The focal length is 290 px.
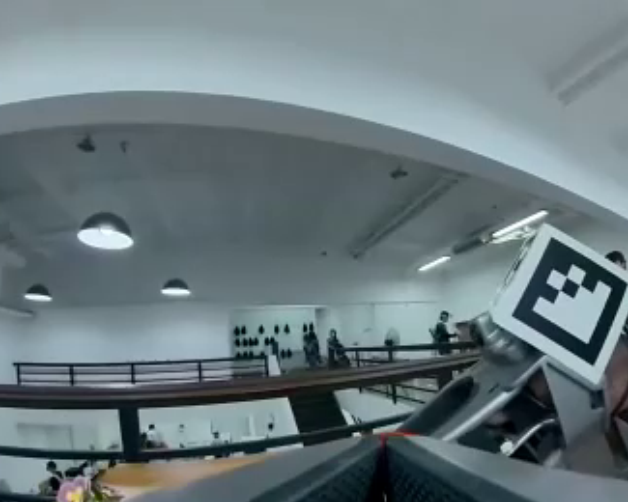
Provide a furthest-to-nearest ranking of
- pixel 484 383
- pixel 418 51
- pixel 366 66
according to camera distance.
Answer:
pixel 418 51, pixel 366 66, pixel 484 383

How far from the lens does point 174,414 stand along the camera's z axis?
5110 millimetres

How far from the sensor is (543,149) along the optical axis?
1842 mm

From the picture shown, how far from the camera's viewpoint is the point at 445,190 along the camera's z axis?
398.3 cm

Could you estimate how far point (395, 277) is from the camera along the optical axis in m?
5.784

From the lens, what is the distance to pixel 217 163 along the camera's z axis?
365.4 centimetres

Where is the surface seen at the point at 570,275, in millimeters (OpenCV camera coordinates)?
(130, 8, 113)

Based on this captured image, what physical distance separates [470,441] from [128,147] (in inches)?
157.37

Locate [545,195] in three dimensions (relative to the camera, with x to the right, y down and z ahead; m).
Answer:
(1.807, -0.511, 1.871)

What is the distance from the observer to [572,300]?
0.108 m

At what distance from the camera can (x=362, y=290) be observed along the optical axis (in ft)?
19.097

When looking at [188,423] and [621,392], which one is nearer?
[621,392]

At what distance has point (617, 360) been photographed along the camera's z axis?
4.46 inches

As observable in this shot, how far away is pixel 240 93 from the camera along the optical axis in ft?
4.043

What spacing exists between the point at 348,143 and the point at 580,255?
149.7cm

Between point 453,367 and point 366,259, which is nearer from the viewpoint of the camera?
point 453,367

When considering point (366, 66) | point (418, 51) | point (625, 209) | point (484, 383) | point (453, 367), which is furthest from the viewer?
point (625, 209)

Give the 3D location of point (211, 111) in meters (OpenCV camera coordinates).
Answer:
(-0.467, -0.623, 1.281)

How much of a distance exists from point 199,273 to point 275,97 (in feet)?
15.876

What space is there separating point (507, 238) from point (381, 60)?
437.5cm

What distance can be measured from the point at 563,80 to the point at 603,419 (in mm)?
3619

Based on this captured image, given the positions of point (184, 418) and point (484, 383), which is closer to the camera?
point (484, 383)

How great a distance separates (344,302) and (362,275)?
683 millimetres
